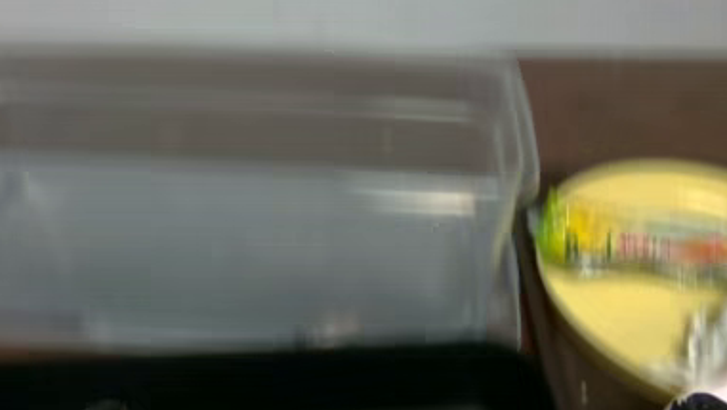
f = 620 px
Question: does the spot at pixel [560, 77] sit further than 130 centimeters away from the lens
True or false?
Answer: False.

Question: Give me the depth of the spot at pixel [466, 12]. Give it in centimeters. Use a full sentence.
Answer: The spot at pixel [466, 12] is at a depth of 56.5 centimeters.

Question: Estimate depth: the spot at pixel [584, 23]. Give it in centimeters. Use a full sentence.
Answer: The spot at pixel [584, 23] sits 56.6 centimeters from the camera.

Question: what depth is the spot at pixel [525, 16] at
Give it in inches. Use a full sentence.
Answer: From where the picture was taken, the spot at pixel [525, 16] is about 22.2 inches away.

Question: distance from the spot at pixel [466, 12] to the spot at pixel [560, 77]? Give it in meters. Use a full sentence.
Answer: The direct distance between the spot at pixel [466, 12] and the spot at pixel [560, 77] works out to 0.104 meters.

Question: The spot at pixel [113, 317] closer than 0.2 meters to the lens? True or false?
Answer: False.

